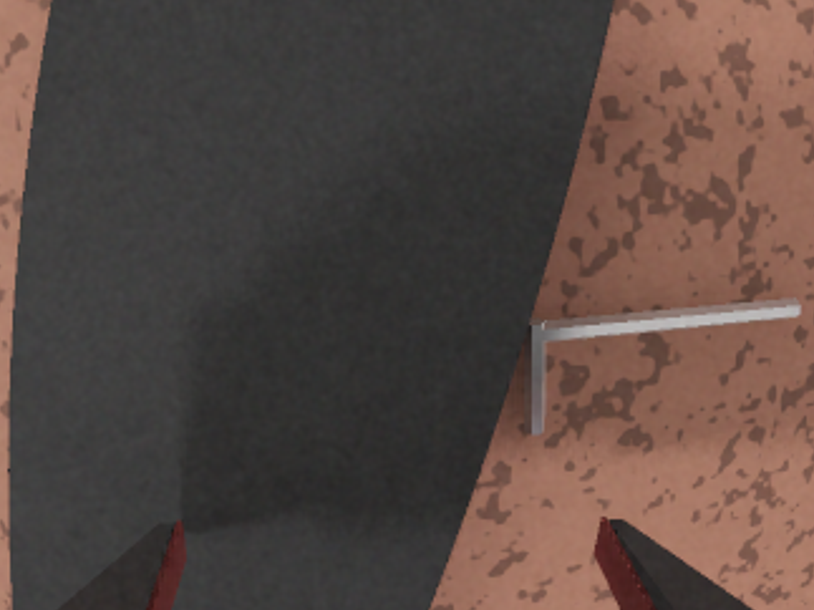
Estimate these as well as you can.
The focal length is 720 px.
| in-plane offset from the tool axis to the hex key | Right: 4.6 centimeters, then up: 3.3 centimeters |
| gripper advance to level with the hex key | 2.2 centimeters |
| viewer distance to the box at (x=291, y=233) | 11.0 centimeters |
